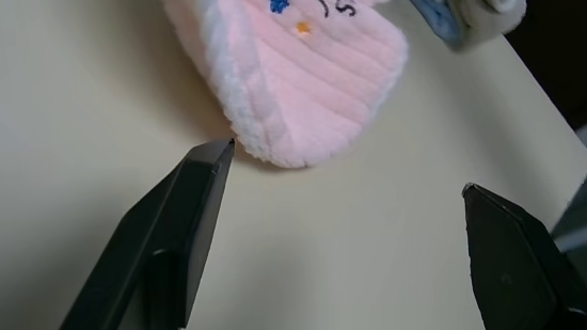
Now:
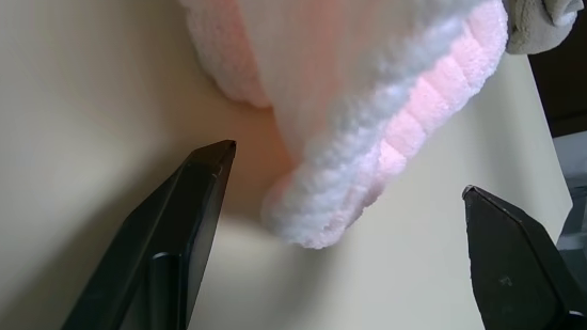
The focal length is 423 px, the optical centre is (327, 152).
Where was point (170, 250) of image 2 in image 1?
on the gripper
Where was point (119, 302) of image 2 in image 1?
on the gripper
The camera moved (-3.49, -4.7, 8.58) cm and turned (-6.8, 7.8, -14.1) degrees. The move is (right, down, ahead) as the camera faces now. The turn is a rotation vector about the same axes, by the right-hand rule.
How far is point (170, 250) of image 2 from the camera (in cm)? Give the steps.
Match in image 1: it moves with the camera, so can't triangulate
Depth by eye ≈ 7.4 cm
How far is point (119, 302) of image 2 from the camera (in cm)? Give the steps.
Match in image 1: it moves with the camera, so can't triangulate
Depth by eye ≈ 6.3 cm
